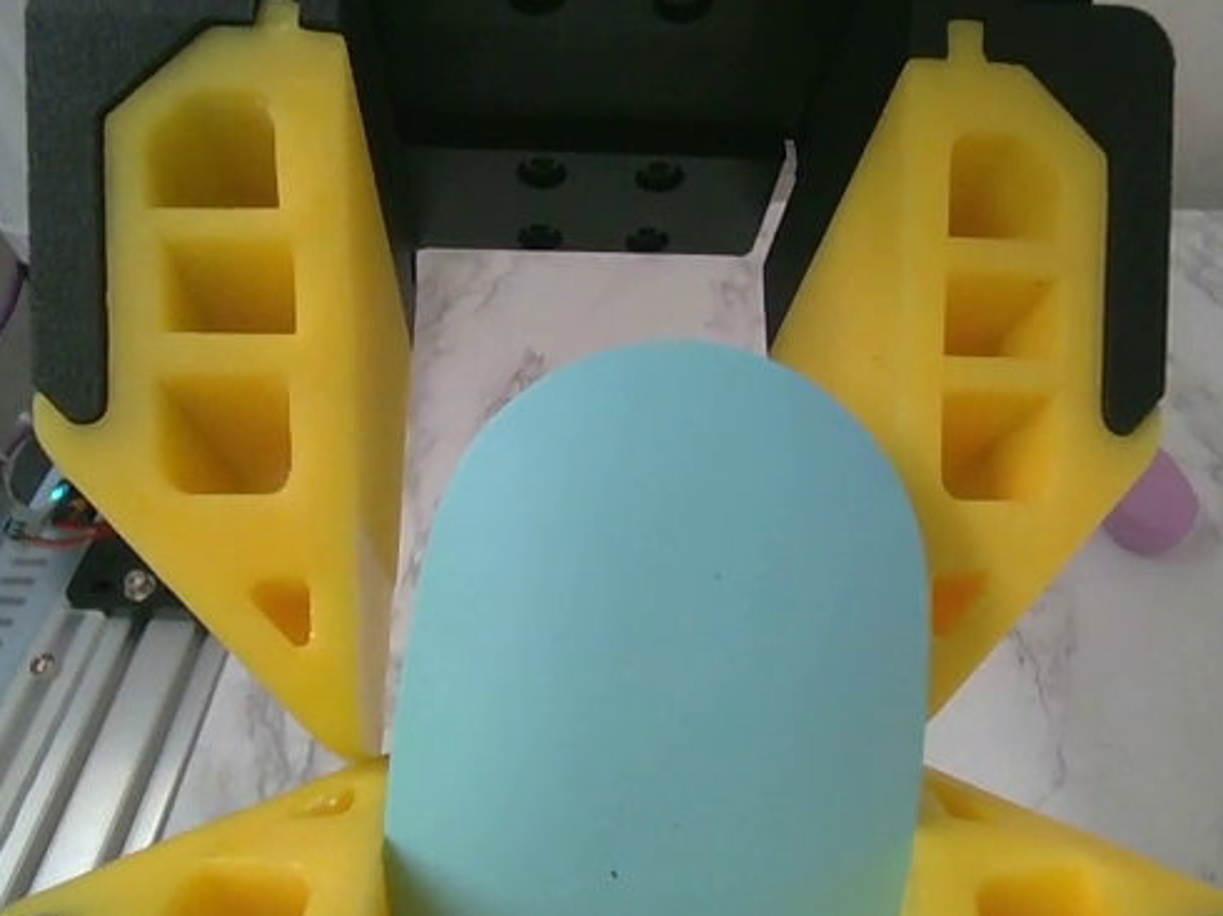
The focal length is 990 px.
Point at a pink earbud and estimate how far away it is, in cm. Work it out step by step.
Location: (1151, 502)
Opposite edges: (1129, 550), (1185, 476)
Size in pixels = sqrt((1185 - 1129)**2 + (550 - 476)**2) = 93 px
Real size ~ 4.5 cm
Distance = focal length * real size / size in pixels = 990 * 4.5 / 93 = 47.9 cm
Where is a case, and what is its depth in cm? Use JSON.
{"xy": [660, 632], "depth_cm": 7.4}
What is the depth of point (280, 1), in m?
0.09
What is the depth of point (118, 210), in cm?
8.2
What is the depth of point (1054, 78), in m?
0.09
